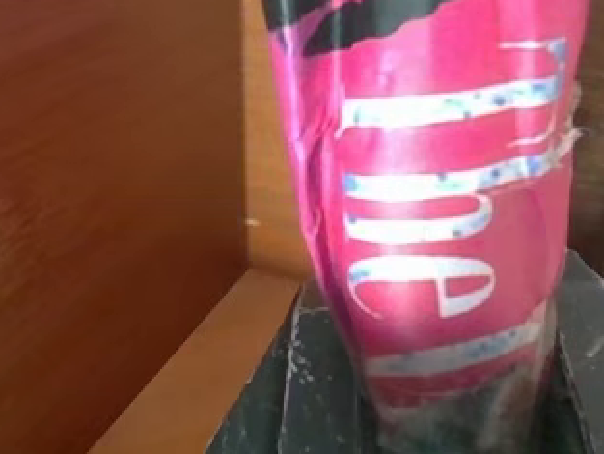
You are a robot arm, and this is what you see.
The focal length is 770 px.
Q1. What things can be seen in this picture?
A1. A glossy pink item with white letters, dark gripper parts, and brown wooden panels are in view.

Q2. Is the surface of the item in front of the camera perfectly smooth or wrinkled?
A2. Wrinkled in places

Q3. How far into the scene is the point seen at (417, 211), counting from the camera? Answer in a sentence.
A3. The depth of the point seen at (417, 211) is 0.058 m.

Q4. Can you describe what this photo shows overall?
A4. A shiny item with printed lettering is seen up close, with dark, scuffed gripper parts at the bottom of the view. Behind it are brown, wood-like surfaces that meet at a corner, like the inside of a shelf or cabinet.

